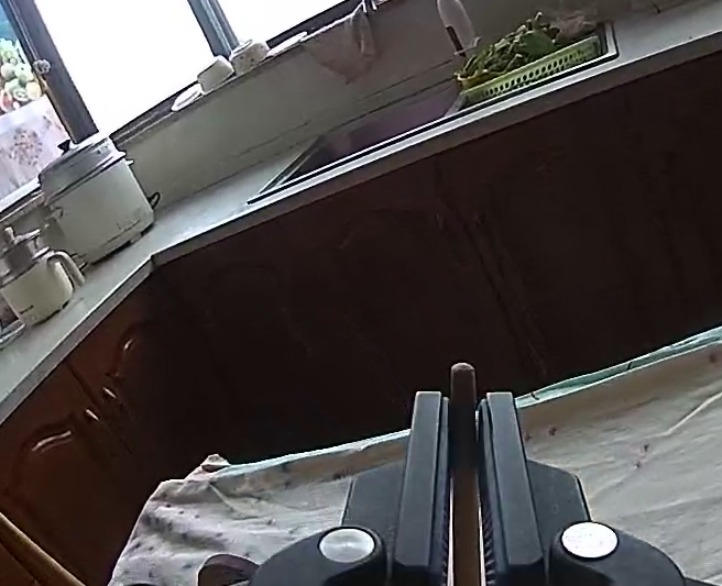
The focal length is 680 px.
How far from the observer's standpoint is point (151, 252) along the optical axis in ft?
4.980

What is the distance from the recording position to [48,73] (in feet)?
7.138

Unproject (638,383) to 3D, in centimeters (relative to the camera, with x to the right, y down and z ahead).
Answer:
(18.1, 6.2, 41.8)

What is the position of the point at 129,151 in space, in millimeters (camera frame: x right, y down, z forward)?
(-772, -449, 2111)

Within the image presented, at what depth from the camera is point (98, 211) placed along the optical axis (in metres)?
1.751

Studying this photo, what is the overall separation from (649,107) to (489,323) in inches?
20.95

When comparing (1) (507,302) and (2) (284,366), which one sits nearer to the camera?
(1) (507,302)

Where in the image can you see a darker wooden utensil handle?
(466, 539)

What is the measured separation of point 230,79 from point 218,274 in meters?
0.701

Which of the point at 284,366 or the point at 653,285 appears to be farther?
the point at 284,366

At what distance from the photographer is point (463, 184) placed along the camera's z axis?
1.191m

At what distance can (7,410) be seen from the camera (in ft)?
3.595

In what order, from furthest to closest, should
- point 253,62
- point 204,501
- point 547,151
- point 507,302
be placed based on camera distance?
point 253,62, point 507,302, point 547,151, point 204,501

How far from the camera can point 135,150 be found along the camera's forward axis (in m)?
2.100

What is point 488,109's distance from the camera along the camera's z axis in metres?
1.141

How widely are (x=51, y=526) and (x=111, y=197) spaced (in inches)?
37.72

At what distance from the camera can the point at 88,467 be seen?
47.83 inches

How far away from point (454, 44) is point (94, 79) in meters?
1.373
